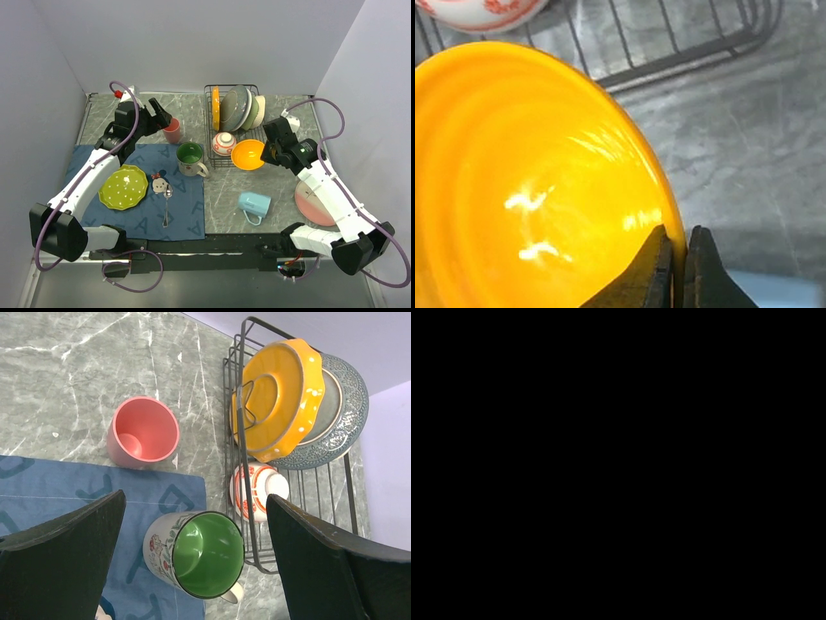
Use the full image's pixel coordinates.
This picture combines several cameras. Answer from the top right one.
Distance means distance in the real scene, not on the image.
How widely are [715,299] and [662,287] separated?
0.50 inches

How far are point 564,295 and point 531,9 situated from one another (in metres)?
0.20

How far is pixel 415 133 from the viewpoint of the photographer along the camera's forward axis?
18.8 centimetres

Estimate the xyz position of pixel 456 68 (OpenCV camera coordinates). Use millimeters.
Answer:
(-49, -26, 167)

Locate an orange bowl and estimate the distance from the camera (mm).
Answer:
(513, 192), 201 mm

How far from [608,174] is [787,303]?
181 millimetres

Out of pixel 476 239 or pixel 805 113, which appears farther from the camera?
pixel 805 113

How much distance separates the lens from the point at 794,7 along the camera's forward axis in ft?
1.06

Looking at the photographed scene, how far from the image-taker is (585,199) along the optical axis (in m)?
0.19

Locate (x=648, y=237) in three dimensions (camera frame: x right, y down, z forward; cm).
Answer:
(0.7, 2.1, 13.2)

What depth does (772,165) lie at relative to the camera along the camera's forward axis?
33.8 centimetres

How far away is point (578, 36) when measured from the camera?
367 millimetres

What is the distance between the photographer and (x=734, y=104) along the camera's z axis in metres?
0.34

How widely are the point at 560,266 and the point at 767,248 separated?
195mm

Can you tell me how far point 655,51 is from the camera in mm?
352

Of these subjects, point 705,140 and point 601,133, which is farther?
point 705,140

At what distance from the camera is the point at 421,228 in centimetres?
20.1

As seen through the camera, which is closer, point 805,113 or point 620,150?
point 620,150
